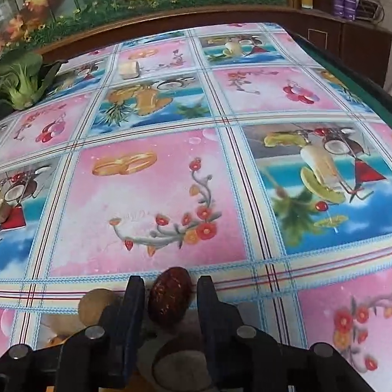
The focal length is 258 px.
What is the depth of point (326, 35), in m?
0.847
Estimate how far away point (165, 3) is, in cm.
88.8
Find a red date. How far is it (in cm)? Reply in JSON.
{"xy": [169, 296], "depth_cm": 11.5}
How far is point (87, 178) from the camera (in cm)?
19.9
